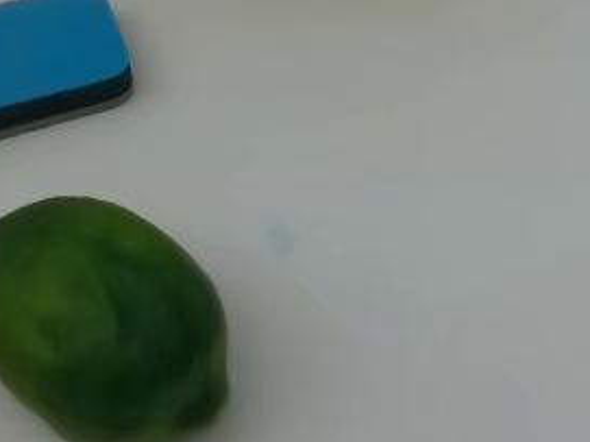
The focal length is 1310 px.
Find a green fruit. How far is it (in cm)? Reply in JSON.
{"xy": [99, 325], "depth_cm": 35.5}
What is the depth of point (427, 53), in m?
0.502
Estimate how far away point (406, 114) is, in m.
0.481
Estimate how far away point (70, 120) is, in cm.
47.1
